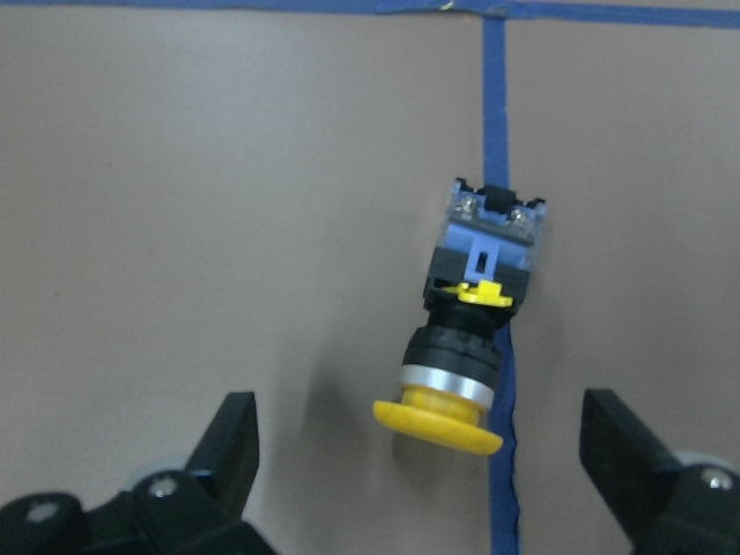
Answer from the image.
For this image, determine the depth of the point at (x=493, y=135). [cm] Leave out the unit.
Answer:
22.6
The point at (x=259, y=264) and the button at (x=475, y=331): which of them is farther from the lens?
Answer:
point at (x=259, y=264)
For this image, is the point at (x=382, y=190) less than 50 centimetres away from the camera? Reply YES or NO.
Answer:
YES
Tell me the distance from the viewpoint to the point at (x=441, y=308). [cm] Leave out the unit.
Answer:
17.1
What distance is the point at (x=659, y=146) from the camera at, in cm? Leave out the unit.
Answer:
22.5
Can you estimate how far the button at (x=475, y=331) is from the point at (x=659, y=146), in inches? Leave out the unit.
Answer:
5.1
